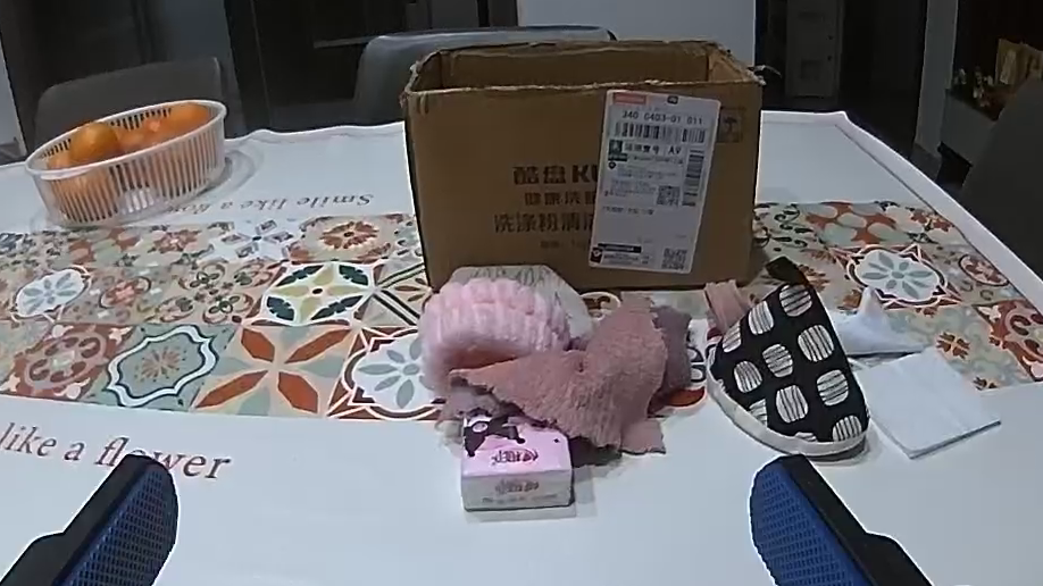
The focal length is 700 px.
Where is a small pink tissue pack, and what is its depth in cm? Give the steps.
Pixel: (515, 474)
Opposite edges: (459, 464), (572, 458)
Apparent size = sqrt((572 - 459)**2 + (464 - 458)**2) = 113 px
Physical size ~ 5.3 cm
Distance = focal length * physical size / apparent size = 700 * 5.3 / 113 = 32.8 cm
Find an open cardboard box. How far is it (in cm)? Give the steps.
Pixel: (581, 161)
Opposite edges: (407, 166), (757, 166)
Apparent size = 757 - 407 = 350 px
Physical size ~ 23.4 cm
Distance = focal length * physical size / apparent size = 700 * 23.4 / 350 = 46.8 cm
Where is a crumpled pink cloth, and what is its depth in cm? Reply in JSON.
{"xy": [603, 388], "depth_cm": 34.1}
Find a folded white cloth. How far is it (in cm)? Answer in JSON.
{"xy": [933, 417], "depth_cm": 32.8}
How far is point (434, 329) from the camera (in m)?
0.372
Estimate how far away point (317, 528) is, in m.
0.321
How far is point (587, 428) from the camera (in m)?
0.333
